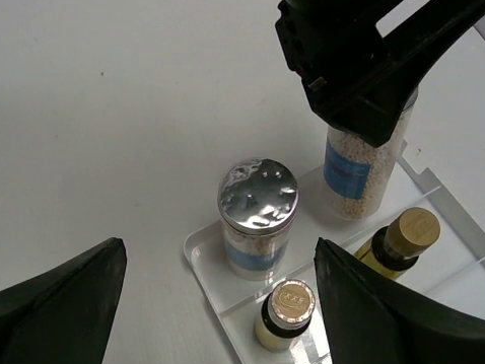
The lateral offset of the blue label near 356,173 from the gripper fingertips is 10.7 cm to the right.
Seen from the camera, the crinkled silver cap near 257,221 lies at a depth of 27.5 cm.
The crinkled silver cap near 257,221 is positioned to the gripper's right.
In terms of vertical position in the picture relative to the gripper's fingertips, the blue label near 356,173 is further up.
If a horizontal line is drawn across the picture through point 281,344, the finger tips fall above it.
